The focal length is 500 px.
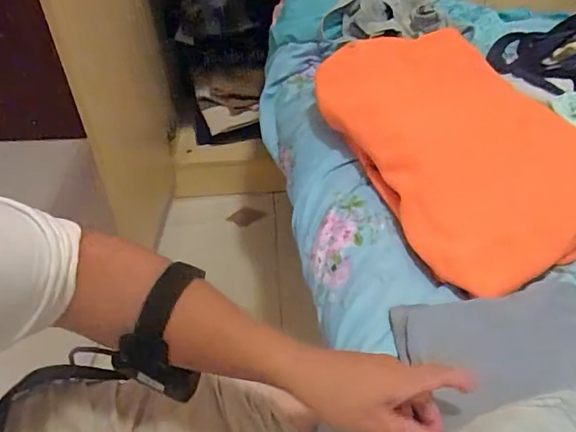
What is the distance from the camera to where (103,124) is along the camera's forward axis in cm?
132.0

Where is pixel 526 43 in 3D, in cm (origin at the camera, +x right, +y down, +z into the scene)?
(43.5, -31.4, 89.9)

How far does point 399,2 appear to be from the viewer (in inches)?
38.79

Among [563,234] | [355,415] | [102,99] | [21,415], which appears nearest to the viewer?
[355,415]

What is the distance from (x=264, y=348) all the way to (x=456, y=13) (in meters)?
0.866

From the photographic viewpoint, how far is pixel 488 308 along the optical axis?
18.62 inches

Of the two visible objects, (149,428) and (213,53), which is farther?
(213,53)

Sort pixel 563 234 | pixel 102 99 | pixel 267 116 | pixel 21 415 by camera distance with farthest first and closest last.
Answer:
pixel 102 99 > pixel 267 116 > pixel 563 234 > pixel 21 415

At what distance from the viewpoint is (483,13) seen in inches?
38.46

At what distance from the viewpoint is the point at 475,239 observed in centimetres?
49.3

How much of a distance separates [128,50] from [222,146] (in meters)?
0.344

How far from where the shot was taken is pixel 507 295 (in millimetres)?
480

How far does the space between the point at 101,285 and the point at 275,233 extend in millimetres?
931

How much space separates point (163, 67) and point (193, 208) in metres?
0.380

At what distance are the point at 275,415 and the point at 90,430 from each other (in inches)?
6.27

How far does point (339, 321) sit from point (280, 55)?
1.861 feet

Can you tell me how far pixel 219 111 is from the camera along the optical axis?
1284 millimetres

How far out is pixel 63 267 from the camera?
0.343 metres

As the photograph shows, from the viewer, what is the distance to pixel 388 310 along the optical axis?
0.495 meters

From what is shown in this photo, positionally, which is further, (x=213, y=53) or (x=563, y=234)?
(x=213, y=53)

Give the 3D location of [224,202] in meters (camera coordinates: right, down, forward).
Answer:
(-0.165, -0.036, 1.321)

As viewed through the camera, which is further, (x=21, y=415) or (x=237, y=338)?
(x=21, y=415)

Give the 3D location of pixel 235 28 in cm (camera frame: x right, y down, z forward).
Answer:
(-13.3, -47.9, 127.3)
